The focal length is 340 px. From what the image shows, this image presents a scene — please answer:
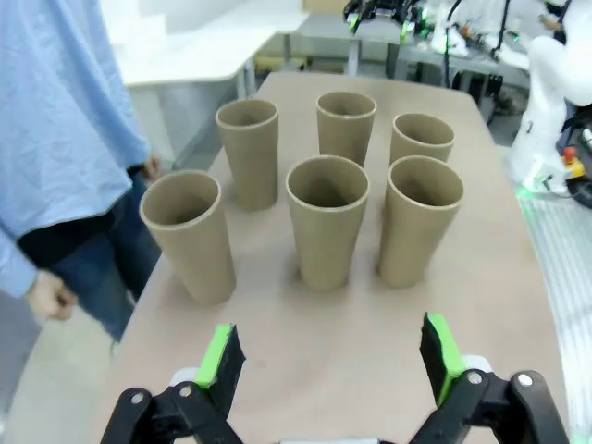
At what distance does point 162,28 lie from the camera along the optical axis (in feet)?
3.937

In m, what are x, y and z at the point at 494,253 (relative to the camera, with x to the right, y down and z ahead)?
(0.309, 0.039, 0.463)

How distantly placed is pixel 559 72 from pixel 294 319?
0.775 metres

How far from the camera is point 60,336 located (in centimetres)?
127.2

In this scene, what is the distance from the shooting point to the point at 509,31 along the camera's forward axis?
2.045 m

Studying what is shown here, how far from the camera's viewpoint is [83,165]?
0.470m

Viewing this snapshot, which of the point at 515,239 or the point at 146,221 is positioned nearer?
the point at 146,221

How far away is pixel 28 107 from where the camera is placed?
0.344m

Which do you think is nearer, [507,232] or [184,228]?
[184,228]

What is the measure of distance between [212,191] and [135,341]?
22.0cm

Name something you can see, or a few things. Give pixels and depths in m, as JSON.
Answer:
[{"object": "cups", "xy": [326, 223], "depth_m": 0.321}]

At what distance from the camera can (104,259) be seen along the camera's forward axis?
61.8 cm

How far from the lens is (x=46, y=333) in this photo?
4.182 feet

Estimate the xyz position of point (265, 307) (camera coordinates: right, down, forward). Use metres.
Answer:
(-0.041, 0.100, 0.417)

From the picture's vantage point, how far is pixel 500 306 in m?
0.399

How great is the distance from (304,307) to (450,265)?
0.723ft

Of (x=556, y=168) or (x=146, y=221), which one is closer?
(x=146, y=221)

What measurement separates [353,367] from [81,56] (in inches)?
23.41
